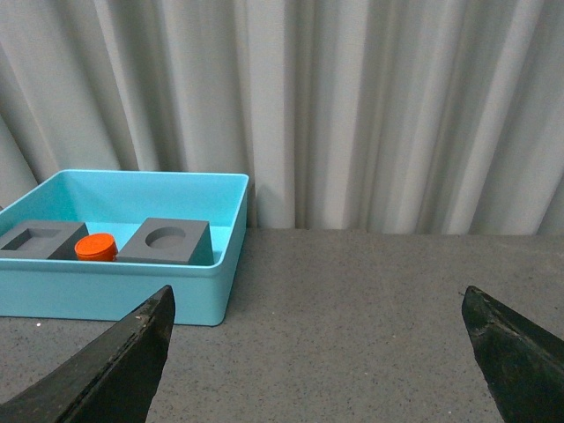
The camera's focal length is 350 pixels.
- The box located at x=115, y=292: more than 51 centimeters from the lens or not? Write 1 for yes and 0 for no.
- 0
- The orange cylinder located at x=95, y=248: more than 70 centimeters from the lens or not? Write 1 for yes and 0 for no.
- 0
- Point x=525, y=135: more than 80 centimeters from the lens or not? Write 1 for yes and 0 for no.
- 0
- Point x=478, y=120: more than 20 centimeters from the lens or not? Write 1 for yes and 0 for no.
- 1
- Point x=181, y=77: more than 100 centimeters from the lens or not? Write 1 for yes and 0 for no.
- 0
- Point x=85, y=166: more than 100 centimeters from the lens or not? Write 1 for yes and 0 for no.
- 0
